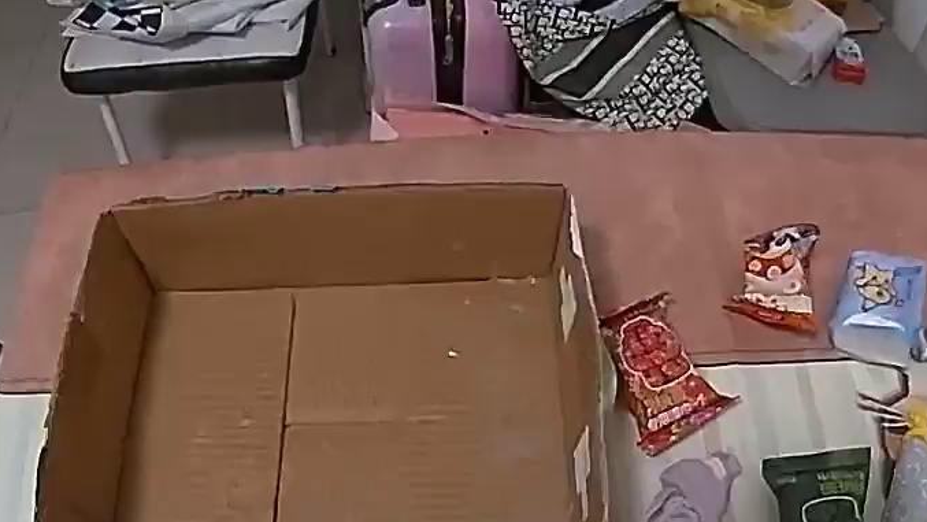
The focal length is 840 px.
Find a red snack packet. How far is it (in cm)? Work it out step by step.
Position in the image: (663, 370)
Opposite edges: (612, 313), (694, 433)
Size in pixels = sqrt((694 - 612)**2 + (433 - 313)**2) = 145 px
Actual size ~ 10.3 cm
Depth = focal length * actual size / size in pixels = 840 * 10.3 / 145 = 59.7 cm
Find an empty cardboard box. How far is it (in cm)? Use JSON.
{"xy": [318, 388], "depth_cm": 59.0}
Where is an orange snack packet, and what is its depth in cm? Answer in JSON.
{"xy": [777, 278], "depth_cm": 60.4}
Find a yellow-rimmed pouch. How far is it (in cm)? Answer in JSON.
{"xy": [916, 514], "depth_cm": 50.9}
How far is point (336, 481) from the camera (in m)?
0.56
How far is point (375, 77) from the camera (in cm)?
121.1
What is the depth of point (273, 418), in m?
0.58
